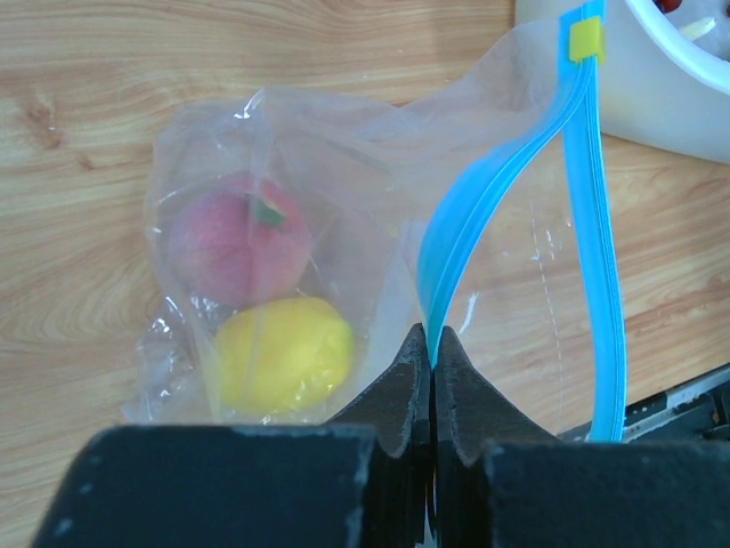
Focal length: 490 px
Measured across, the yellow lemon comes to 3 in.
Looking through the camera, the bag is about 13 in away.
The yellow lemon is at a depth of 12 in.
